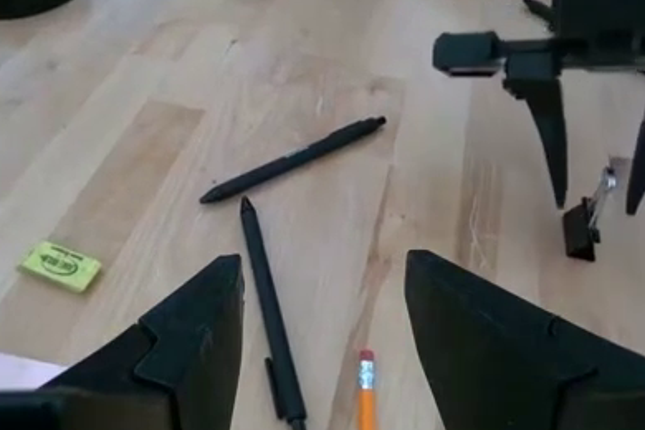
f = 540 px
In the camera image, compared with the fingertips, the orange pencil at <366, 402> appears lower.
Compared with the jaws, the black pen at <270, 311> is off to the left.
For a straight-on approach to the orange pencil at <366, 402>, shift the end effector 34 mm to the right and 127 mm down.
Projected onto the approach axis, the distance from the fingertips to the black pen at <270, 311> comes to 142 mm.
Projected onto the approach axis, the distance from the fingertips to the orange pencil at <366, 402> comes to 100 mm.
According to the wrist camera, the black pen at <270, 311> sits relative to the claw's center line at 106 mm down.
